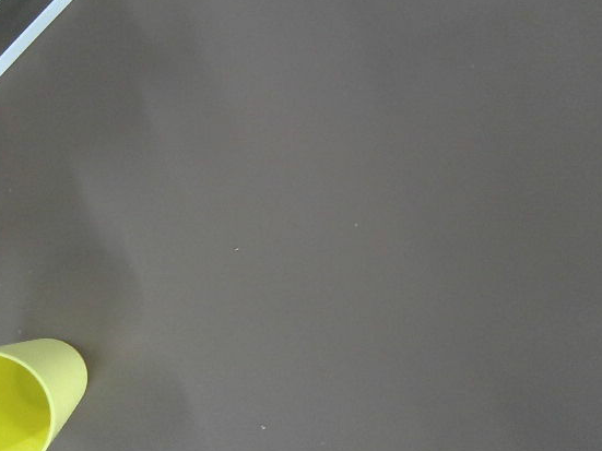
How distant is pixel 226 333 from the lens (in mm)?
366

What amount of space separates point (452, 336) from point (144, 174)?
25.3 centimetres

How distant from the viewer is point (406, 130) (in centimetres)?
37.4

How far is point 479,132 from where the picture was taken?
1.235 feet

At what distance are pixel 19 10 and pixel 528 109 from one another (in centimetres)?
37.5

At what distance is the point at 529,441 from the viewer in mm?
378

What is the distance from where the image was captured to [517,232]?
377 mm

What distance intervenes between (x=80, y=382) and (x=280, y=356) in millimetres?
137

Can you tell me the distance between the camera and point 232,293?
36.6 centimetres

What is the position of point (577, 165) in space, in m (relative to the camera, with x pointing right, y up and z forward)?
(0.207, 0.045, 0.380)

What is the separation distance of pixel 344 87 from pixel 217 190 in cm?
11.9

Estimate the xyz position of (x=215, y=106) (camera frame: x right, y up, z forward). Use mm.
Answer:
(-61, 86, 366)

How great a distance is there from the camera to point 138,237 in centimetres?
36.3

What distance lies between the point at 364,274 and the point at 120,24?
0.826 ft

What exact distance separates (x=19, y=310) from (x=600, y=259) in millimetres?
425

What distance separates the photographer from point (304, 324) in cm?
36.9

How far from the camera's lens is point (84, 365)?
0.360 meters

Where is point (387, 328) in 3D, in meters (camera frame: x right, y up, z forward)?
(0.063, -0.075, 0.372)
